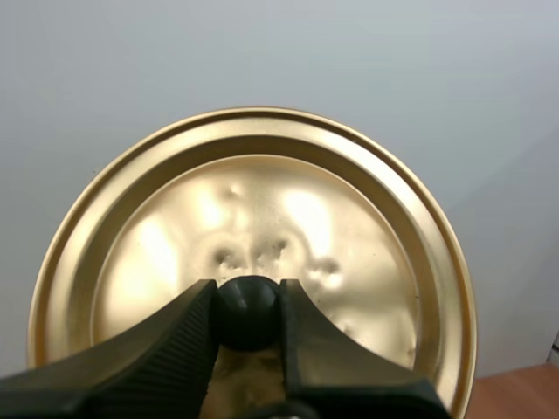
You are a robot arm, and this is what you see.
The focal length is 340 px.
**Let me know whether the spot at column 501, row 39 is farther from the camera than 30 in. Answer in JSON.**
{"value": false}

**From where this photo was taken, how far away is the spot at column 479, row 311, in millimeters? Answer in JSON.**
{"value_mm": 608}

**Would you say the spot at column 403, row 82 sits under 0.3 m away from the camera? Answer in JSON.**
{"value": false}

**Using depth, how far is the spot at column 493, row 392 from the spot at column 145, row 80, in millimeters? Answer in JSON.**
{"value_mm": 791}

